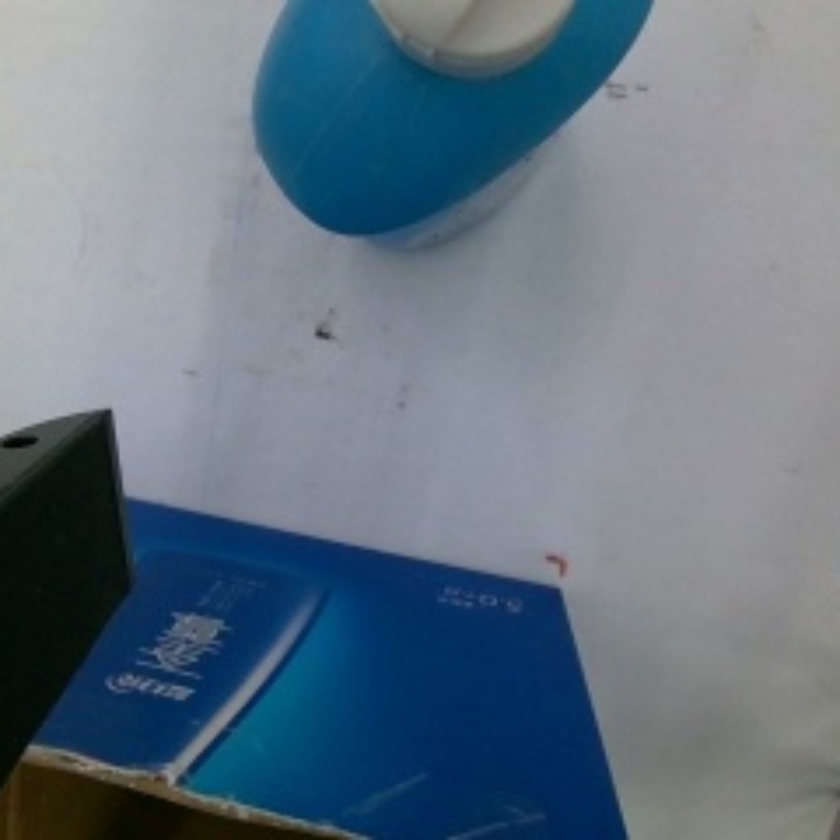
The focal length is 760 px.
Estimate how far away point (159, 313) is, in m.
0.309
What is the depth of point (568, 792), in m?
0.192
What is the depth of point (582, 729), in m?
0.222
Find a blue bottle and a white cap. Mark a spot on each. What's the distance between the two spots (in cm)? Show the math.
Blue bottle: pixel (418, 92), depth ≈ 12.6 cm
White cap: pixel (474, 40), depth ≈ 11.2 cm
Gap in the image plane ≈ 0.8 cm
Depth gap = 12.6 - 11.2 = 1.4 cm
Distance = √(gap in the image plane² + depth gap²) = √(0.8² + 1.4²) = 1.6 cm
